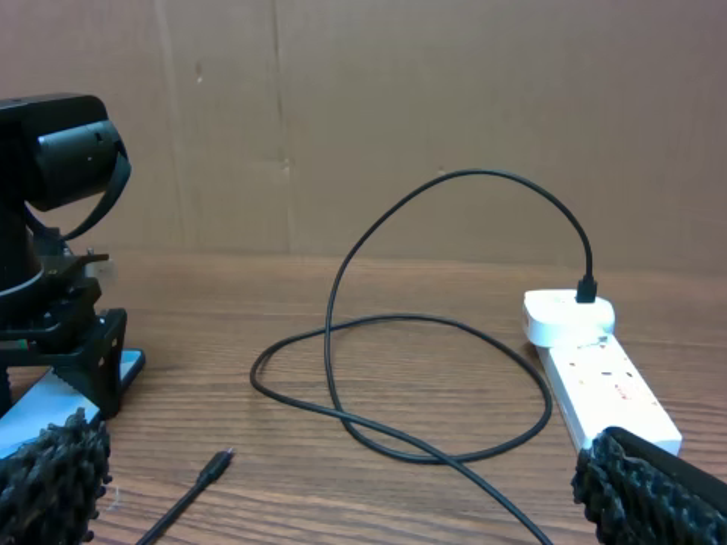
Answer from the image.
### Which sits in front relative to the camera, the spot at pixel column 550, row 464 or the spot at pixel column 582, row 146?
spot at pixel column 550, row 464

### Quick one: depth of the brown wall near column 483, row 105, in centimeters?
54.7

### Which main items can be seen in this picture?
Robot arm, phone, black cable, plug adapter, power strip, gripper fingers

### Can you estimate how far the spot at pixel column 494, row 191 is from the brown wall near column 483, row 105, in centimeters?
10.0

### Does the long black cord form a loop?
Yes, it does

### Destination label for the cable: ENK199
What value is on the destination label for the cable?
ENK199

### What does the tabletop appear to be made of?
Wood

